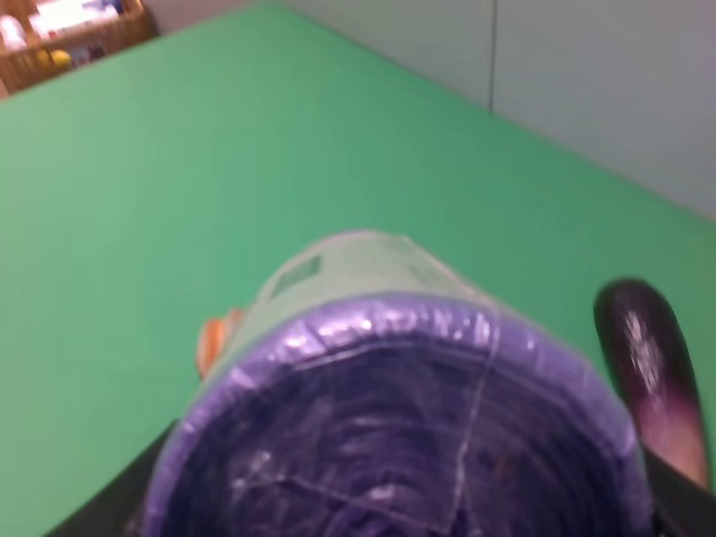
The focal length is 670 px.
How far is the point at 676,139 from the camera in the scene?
48.7cm

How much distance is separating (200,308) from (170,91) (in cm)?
33.5

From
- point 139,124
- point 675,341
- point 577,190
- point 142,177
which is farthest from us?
point 139,124

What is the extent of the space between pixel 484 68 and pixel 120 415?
0.414 m

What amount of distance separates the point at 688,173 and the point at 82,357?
44.6 centimetres

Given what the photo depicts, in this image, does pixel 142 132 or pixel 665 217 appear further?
pixel 142 132

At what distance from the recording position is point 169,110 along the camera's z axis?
27.07 inches

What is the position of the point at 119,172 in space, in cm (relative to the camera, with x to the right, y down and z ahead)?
(-21.3, -9.1, 61.2)

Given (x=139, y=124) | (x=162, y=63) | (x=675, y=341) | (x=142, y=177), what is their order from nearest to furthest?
(x=675, y=341)
(x=142, y=177)
(x=139, y=124)
(x=162, y=63)

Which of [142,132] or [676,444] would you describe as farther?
[142,132]

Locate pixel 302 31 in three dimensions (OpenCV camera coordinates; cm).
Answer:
(-6.1, -27.8, 78.1)

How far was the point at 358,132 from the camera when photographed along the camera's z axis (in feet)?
2.054

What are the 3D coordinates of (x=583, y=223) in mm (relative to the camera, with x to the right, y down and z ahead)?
(172, -38, 513)

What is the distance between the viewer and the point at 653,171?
51.8cm

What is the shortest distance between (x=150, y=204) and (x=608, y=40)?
37.9 centimetres

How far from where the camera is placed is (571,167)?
0.562m

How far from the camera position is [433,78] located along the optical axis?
0.666 m

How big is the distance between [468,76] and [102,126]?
0.361 m

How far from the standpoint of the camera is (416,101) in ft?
2.153

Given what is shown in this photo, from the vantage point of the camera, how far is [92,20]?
1289 mm

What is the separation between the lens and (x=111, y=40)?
122.0cm

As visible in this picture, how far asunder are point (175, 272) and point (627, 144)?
358mm

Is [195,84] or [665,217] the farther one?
[195,84]
